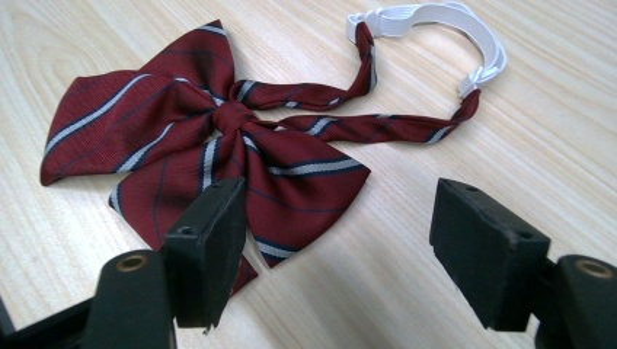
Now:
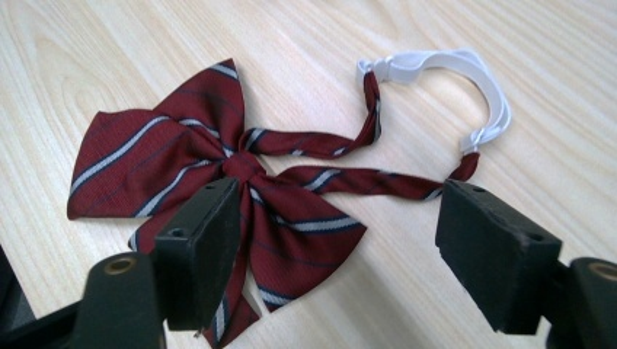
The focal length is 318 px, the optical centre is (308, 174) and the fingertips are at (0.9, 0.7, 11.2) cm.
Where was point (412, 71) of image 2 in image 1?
[403, 21]
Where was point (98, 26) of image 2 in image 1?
[79, 1]
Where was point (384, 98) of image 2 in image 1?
[377, 52]
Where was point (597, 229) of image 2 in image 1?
[607, 162]
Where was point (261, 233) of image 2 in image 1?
[257, 180]
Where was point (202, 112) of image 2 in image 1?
[189, 70]
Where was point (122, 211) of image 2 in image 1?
[102, 167]
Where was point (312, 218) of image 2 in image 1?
[311, 160]
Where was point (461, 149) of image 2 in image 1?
[459, 94]
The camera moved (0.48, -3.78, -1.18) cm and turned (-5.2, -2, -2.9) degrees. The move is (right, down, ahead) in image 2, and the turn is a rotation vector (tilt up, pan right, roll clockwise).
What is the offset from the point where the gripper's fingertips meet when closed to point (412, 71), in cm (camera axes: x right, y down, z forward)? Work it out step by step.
In image 1: (403, 21)
Lens distortion: small
Without the rotation = (403, 21) rotated by (5.2, 2, 2.9) degrees = (429, -13)
Shift in y = -13 - 71 = -84 px
Pixels from centre = -13 - 174 = -187 px
Depth = (focal length * move down - pixels from centre * move ahead) / shift = (318 * (-3.78) - (-187) * (-1.18)) / (-84) = (-1202.04 - 220.66) / (-84) = -1422.7 / (-84) = 16.9 cm
Right of the camera = (x - centre x) * depth / focal length = (412 - 308) * 16.9 / 318 = 5.5 cm
Down from the camera = (y - centre y) * depth / focal length = (71 - 174) * 16.9 / 318 = -5.5 cm
From the fingertips = (right, down, depth) - fingertips = (5.5, -5.5, 16.9) - (0.9, 0.7, 11.2) = (4.6, -6.2, 5.7) cm
Would closing now pinch that exact spot? no
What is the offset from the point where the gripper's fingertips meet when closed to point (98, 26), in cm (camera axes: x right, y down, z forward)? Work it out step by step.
In image 1: (79, 1)
Lens distortion: small
Without the rotation = (79, 1) rotated by (5.2, 2, 2.9) degrees = (93, -45)
Shift in y = -45 - 26 = -71 px
Pixels from centre = -45 - 174 = -219 px
Depth = (focal length * move down - pixels from centre * move ahead) / shift = (318 * (-3.78) - (-219) * (-1.18)) / (-71) = (-1202.04 - 258.42) / (-71) = -1460.46 / (-71) = 20.6 cm
Right of the camera ~ -13.8 cm
Down from the camera ~ -9.7 cm
From the fingertips = (right, down, depth) - fingertips = (-13.8, -9.7, 20.6) - (0.9, 0.7, 11.2) = (-14.7, -10.4, 9.4) cm
Would closing now pinch that exact spot? no
